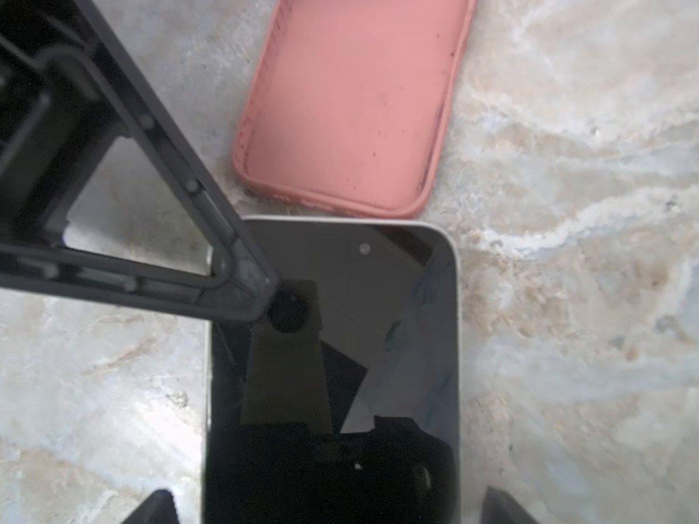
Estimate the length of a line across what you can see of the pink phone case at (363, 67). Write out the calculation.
True size ≈ 7.8 cm
Opposite edges: (265, 43), (452, 89)
Apparent size = sqrt((452 - 265)^2 + (89 - 43)^2) = 193 px
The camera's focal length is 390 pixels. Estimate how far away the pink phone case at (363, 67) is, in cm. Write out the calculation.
Depth = focal length * true size / apparent size = 390 * 7.8 / 193 = 15.8 cm
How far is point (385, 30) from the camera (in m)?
0.15
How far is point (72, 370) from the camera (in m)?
0.15
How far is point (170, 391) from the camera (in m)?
0.14
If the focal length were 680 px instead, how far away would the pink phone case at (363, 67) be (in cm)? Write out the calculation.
Depth = focal length * true size / apparent size = 680 * 7.8 / 193 = 27.5 cm
